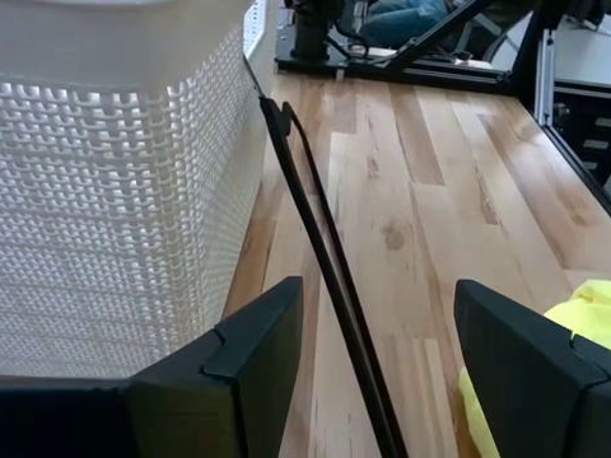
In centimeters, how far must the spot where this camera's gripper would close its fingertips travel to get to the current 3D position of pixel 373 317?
20.6

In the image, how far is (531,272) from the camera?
13.96 inches

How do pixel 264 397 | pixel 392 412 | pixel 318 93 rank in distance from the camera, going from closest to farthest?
pixel 264 397 → pixel 392 412 → pixel 318 93

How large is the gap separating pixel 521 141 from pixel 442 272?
1.080 feet

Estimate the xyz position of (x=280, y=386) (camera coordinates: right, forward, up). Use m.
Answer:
(-0.005, 0.085, -0.032)

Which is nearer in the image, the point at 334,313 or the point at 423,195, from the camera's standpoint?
the point at 334,313

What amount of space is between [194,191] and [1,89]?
0.066m

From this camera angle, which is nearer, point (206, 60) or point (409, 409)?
point (206, 60)

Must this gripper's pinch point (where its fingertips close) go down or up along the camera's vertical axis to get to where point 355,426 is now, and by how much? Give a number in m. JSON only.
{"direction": "down", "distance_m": 0.098}

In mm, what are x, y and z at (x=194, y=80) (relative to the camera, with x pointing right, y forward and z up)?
(-37, 143, 50)

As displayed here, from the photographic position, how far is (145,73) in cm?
12.2

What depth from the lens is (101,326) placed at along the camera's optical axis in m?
0.208

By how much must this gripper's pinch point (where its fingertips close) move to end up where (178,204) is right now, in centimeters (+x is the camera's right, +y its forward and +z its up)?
(-6.8, 5.4, 3.0)

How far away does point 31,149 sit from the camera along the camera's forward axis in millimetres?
139

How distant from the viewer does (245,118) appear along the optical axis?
259mm

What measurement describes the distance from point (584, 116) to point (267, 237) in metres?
0.675

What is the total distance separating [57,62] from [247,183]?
0.196m

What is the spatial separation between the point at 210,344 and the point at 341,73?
68.7 cm

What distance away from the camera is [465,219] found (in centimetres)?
41.2

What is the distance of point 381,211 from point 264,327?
34.8 centimetres

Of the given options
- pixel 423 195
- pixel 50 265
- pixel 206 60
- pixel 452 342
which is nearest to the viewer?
pixel 206 60

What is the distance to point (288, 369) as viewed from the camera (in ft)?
0.297

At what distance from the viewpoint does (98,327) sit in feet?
0.685

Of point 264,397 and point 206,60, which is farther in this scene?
point 206,60

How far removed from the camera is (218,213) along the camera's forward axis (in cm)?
22.3

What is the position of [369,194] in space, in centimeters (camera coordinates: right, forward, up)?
(6.9, 43.6, 3.7)

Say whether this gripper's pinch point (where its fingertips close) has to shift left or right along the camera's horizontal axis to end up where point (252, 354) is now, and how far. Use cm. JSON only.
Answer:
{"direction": "left", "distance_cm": 2.8}
